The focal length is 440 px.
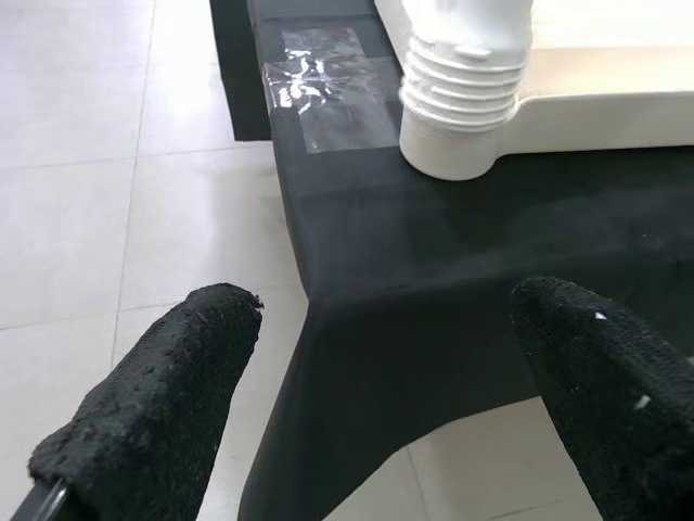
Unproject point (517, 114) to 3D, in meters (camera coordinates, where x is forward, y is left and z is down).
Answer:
(0.216, -0.084, -0.072)

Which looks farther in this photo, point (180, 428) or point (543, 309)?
point (543, 309)

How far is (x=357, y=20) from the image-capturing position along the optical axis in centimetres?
33.7

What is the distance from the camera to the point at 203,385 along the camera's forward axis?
0.236 ft

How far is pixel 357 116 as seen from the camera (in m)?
0.27

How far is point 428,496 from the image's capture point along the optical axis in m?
0.74

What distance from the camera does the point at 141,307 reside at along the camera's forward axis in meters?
0.91

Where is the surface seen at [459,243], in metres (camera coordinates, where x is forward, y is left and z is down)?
(0.206, -0.052, -0.007)

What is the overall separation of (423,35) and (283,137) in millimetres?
98

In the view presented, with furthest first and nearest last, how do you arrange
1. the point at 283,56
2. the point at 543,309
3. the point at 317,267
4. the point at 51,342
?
the point at 51,342
the point at 283,56
the point at 317,267
the point at 543,309

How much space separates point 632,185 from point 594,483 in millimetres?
214

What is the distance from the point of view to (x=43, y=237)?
994mm

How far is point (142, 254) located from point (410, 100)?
911 mm

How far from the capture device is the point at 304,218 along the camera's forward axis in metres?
0.21

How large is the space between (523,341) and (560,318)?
0.02 metres

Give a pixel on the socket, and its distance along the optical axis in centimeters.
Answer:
[460, 107], 20.1 centimeters

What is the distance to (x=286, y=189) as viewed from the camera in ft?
0.76

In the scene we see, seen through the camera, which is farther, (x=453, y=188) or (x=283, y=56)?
(x=283, y=56)
